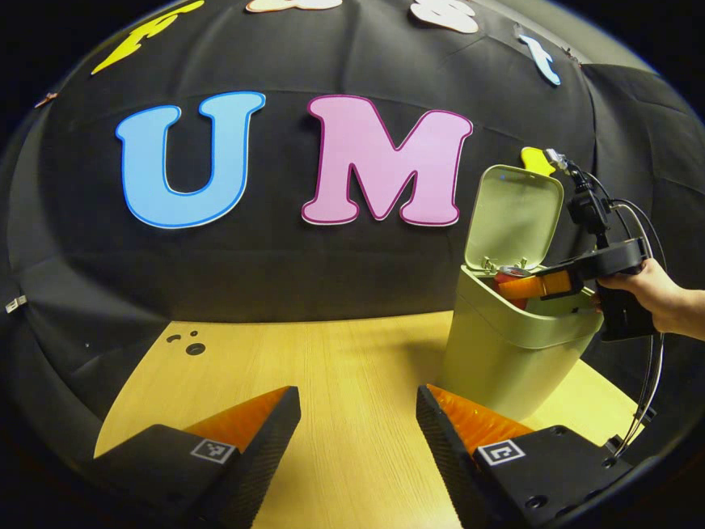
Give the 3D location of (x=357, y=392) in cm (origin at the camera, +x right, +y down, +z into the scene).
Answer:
(0.9, 27.8, 44.1)

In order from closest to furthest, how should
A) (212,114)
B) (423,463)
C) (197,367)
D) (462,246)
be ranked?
(423,463) → (212,114) → (197,367) → (462,246)

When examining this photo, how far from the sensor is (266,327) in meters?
0.638

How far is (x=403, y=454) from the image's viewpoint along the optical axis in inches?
11.72

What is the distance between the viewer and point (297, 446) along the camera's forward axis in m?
0.307

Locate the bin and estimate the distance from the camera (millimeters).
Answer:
(509, 357), 257 millimeters

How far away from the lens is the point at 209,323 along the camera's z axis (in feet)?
1.996

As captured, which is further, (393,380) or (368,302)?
(368,302)

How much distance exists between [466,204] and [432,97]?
291mm

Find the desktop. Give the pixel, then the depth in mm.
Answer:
(339,366), 515 mm

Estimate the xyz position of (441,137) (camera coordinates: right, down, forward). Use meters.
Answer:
(0.185, -0.308, 0.468)

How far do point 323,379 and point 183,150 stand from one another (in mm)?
588

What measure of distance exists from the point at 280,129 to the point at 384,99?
21.4cm

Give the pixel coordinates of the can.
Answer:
[508, 277]

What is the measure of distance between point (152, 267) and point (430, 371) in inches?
27.33

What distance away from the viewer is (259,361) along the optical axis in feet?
1.666

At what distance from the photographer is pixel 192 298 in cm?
55.2

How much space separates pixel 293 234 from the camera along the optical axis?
1.696 feet

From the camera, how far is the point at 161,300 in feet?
1.765

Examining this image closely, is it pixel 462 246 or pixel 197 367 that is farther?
pixel 462 246
